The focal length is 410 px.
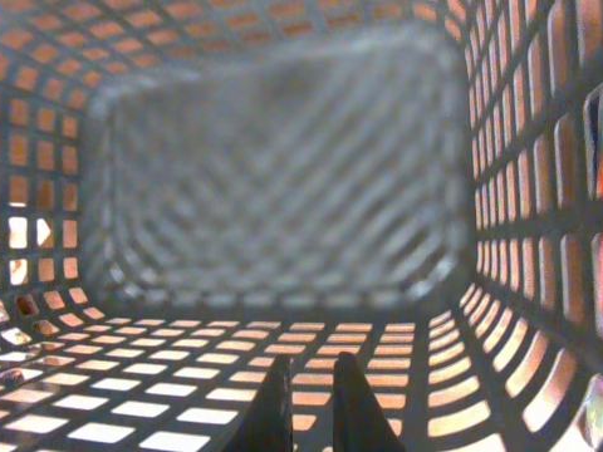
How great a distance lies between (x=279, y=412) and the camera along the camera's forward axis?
0.07 m

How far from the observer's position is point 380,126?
324 mm

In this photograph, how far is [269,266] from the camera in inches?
13.88

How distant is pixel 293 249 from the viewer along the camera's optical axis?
0.35 metres

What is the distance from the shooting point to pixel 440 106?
30.7 centimetres

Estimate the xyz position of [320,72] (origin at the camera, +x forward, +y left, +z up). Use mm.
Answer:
(343, -17, 130)

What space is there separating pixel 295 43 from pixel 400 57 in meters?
0.09

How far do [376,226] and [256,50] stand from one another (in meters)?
0.18

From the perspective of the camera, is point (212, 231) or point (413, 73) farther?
point (212, 231)

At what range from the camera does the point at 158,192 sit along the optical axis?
0.39m

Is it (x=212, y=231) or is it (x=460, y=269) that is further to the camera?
(x=212, y=231)

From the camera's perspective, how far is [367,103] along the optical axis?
0.33 m

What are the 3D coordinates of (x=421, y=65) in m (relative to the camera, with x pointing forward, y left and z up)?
(0.313, -0.094, 0.125)

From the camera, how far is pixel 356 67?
332 millimetres

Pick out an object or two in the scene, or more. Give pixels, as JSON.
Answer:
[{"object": "basket", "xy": [35, 188]}]

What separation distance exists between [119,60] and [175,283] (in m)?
0.21

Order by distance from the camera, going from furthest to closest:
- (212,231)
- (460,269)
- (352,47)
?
(212,231) > (352,47) > (460,269)

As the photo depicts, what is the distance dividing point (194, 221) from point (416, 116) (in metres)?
0.22
